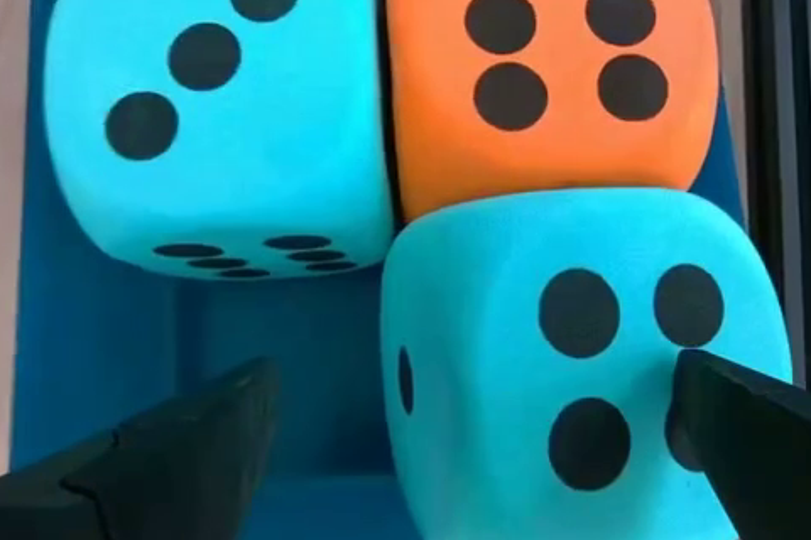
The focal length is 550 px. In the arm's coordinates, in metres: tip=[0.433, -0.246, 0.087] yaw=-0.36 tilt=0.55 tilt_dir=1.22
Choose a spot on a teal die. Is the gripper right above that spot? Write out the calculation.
Teal die: pixel (213, 83)
Going straight down, the gripper lands at: (492, 383)
Offset right in the picture ~ -0.063 m
Offset up in the picture ~ 0.067 m
Picture right, in the arm's axes = (cos(yaw), sin(yaw)) = (cos(-0.36), sin(-0.36)) = (0.936, -0.352)
Picture up, in the arm's axes = (-sin(yaw), cos(yaw)) = (0.352, 0.936)
Move = offset right * picture right + offset up * picture up = -0.063 * (0.936, -0.352) + 0.067 * (0.352, 0.936) = (-0.035, 0.085) m
Target = tip + move = (0.433, -0.246) + (-0.035, 0.085) = (0.398, -0.161) m
Length of the move = sqrt((-0.035)**2 + 0.085**2) = 0.092 m
Lined up (within 0.02 m)? 0.092 >= 0.02, so no
